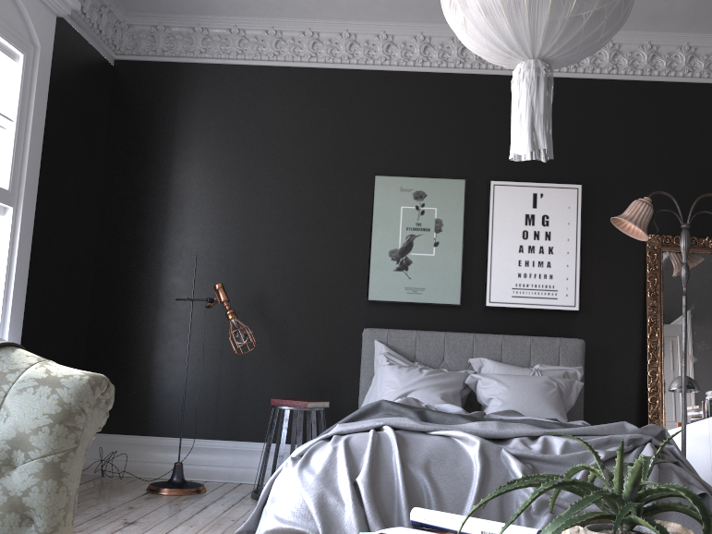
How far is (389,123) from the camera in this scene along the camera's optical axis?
6.98m

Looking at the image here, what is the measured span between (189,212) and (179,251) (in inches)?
13.7

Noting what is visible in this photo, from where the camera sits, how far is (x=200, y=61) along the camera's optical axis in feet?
23.5

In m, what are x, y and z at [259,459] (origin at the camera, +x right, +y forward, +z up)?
(-0.78, 6.72, -1.56)

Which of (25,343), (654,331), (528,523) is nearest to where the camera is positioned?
(528,523)

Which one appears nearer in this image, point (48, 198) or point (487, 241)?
point (48, 198)

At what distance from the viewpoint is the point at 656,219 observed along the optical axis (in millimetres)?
6702

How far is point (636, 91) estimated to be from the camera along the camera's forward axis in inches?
269

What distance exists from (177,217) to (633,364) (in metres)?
3.98

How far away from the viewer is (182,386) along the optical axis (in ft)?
22.5

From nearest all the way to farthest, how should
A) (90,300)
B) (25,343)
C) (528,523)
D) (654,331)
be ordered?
(528,523), (25,343), (654,331), (90,300)

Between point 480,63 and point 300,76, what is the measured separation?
1553 mm

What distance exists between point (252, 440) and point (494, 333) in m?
2.16

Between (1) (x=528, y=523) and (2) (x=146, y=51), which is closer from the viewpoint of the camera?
(1) (x=528, y=523)

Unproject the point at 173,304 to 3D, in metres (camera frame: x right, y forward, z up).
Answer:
(-1.53, 6.95, -0.31)

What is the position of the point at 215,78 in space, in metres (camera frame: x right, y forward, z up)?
(-1.21, 7.15, 1.64)

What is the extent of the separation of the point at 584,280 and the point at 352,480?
349 cm

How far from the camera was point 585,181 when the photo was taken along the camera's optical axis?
6.79m

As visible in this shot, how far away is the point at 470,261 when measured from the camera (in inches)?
267

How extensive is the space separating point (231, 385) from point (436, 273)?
1.93 m

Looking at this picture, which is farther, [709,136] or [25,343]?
[709,136]

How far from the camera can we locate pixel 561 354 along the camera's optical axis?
21.2 ft

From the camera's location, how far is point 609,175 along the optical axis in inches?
267
